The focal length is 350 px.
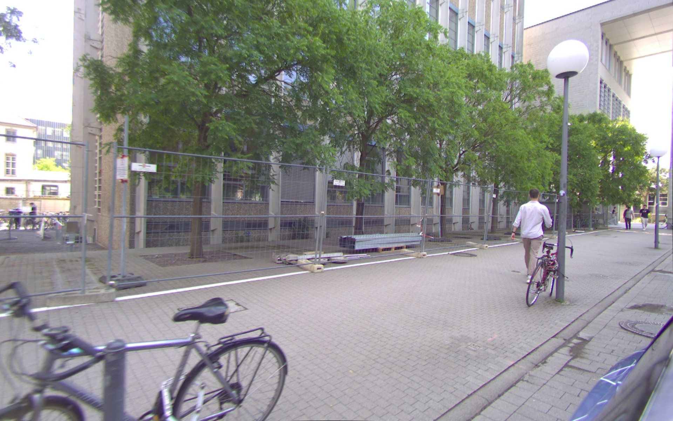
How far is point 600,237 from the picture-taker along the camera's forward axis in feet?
54.2

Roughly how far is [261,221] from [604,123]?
24784 mm

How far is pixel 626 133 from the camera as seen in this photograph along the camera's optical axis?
22253 millimetres

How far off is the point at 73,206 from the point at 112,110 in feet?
65.1

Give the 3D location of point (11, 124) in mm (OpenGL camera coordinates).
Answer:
(-46755, 11488, -50749)

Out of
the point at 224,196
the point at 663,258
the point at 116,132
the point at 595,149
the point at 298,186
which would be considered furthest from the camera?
the point at 595,149

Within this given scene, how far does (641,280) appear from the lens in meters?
7.33

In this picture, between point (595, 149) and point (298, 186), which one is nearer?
point (298, 186)

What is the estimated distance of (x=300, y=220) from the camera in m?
16.8

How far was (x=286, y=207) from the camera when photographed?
1643 cm

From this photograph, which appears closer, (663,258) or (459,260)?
(459,260)

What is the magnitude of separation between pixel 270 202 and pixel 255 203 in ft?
2.40

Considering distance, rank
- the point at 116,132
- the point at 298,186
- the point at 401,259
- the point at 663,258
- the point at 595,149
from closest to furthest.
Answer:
the point at 116,132, the point at 401,259, the point at 663,258, the point at 298,186, the point at 595,149

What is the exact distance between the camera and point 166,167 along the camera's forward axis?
21.5ft

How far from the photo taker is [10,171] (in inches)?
2020

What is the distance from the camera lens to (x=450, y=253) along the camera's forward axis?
9754mm

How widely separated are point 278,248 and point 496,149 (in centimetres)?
848

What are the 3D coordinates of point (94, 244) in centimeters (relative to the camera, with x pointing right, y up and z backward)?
(-1209, -184, -1768)

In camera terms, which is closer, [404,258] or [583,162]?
[404,258]

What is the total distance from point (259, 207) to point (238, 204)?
1040 millimetres

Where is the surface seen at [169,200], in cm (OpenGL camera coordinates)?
(-603, 21, -1296)

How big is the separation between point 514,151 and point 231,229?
1117 cm

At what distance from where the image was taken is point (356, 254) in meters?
8.64
